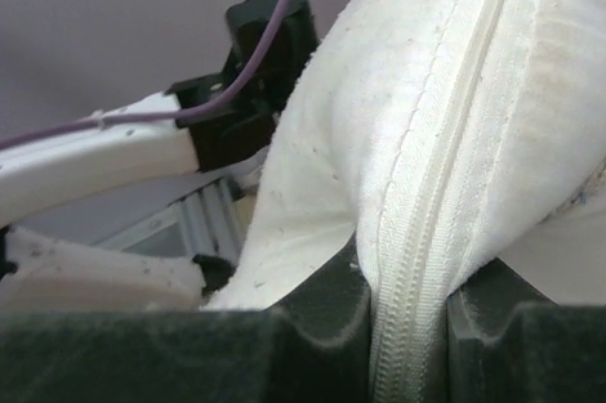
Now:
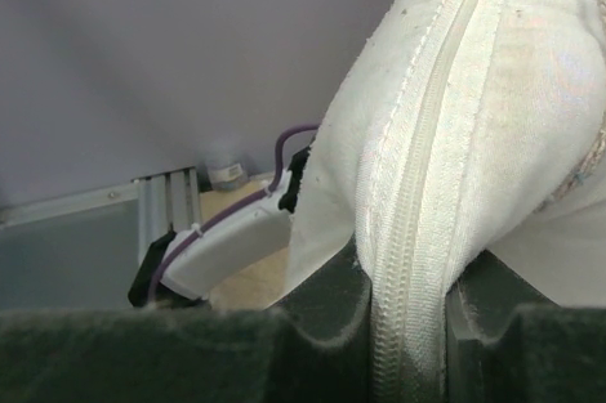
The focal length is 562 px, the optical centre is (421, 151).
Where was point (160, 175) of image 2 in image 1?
[193, 193]
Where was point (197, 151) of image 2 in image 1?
hidden
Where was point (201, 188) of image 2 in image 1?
[234, 196]
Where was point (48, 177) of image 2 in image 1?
[89, 223]
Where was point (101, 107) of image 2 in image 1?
hidden
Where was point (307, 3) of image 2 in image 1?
out of view
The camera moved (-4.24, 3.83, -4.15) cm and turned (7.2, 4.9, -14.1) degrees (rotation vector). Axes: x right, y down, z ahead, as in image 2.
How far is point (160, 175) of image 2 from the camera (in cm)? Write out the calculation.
Same point in image 1: (193, 193)
Lens distortion: small
Without the rotation = (193, 193) rotated by (-7.2, -4.9, 14.1) degrees = (120, 201)
Shift in x = 120 - 160 = -40 px
Pixels from centre = 120 - 421 = -301 px
Depth = (focal length * move right - pixels from centre * move ahead) / shift = (562 * (-4.24) - (-301) * (-4.15)) / (-40) = (-2382.88 - 1249.15) / (-40) = -3632.03 / (-40) = 90.8 cm
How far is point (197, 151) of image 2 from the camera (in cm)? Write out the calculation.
Same point in image 1: hidden, so can't triangulate
Depth by eye ≈ 91.0 cm
